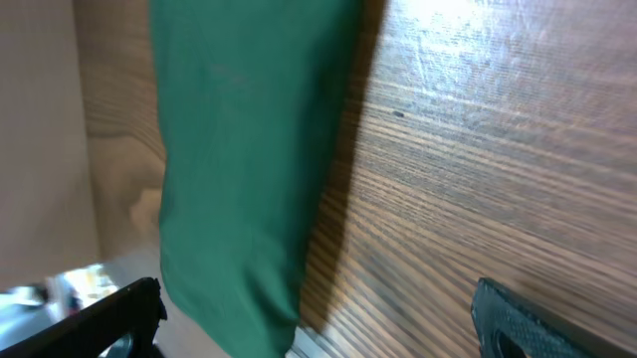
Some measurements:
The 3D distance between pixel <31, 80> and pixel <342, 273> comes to 36.8 cm.
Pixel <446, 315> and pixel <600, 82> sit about 9.7 cm from each other.
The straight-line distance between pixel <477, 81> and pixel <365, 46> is 4.6 cm.
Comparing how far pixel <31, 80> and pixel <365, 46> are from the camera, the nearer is pixel <365, 46>.
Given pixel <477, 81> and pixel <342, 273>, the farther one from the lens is pixel <342, 273>.
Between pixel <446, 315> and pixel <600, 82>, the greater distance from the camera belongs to pixel <446, 315>.
